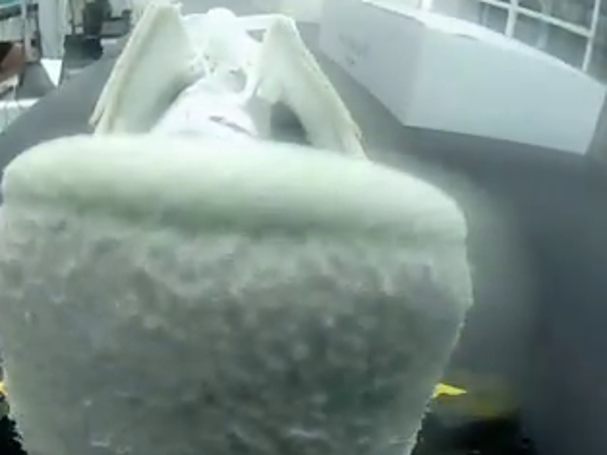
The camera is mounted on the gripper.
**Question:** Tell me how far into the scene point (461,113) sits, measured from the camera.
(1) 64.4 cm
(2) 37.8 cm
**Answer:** (2) 37.8 cm

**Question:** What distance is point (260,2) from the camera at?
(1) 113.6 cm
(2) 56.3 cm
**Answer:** (1) 113.6 cm

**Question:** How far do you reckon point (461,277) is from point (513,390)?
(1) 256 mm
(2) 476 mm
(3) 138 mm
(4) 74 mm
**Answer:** (3) 138 mm

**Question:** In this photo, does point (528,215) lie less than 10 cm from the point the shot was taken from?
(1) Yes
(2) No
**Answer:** (2) No

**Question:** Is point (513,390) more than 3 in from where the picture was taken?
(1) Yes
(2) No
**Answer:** (1) Yes

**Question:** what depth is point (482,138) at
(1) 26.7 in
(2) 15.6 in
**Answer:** (2) 15.6 in

